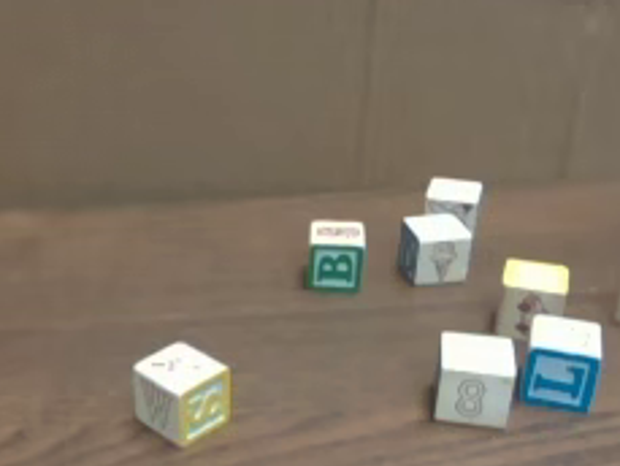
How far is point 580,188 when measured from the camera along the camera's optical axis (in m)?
0.66

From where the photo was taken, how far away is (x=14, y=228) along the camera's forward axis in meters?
0.57

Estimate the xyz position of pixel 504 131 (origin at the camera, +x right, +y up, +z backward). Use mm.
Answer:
(129, 68, -645)

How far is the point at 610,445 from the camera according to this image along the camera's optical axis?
390 mm

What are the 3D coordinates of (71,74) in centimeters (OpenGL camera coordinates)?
(-15.7, 10.4, -57.3)

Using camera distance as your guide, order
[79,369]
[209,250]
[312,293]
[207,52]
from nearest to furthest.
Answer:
[79,369], [312,293], [209,250], [207,52]

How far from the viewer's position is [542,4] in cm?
61.1

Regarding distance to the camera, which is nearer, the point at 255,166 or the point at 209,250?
the point at 209,250

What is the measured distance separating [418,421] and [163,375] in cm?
11.5

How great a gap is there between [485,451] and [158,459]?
0.453 ft

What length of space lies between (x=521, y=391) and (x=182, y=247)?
0.23 m

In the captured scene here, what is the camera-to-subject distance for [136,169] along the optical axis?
0.61 m

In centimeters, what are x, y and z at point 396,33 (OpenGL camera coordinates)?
(5.2, 12.7, -60.0)

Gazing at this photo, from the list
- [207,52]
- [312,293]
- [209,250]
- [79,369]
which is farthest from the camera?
[207,52]

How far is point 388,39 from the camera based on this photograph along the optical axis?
601 mm

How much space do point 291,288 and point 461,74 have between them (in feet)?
0.68

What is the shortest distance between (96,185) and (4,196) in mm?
66

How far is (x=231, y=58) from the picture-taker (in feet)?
1.93

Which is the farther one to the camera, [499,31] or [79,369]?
[499,31]

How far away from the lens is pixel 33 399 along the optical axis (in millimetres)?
397

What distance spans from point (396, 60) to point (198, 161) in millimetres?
145

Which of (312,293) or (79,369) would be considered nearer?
(79,369)

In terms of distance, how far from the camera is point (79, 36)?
0.56 metres
